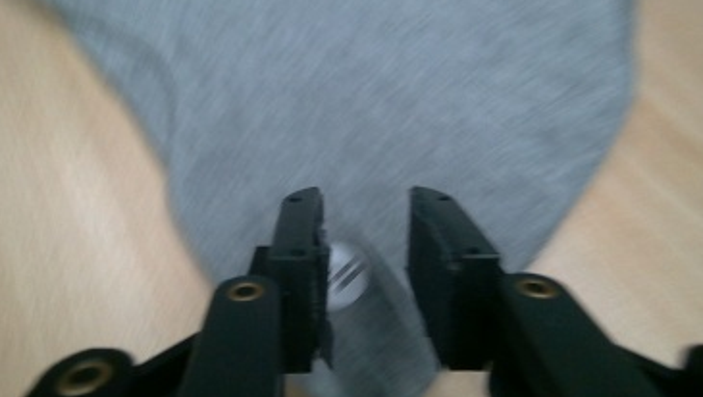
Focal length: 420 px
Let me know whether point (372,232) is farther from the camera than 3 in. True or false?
true

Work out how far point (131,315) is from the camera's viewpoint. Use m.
approximately 0.139 m

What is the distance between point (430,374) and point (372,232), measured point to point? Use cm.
approximately 5.0 cm

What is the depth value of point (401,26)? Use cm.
approximately 19.4 cm

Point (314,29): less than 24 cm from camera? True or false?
true

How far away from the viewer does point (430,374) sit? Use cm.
approximately 12.9 cm

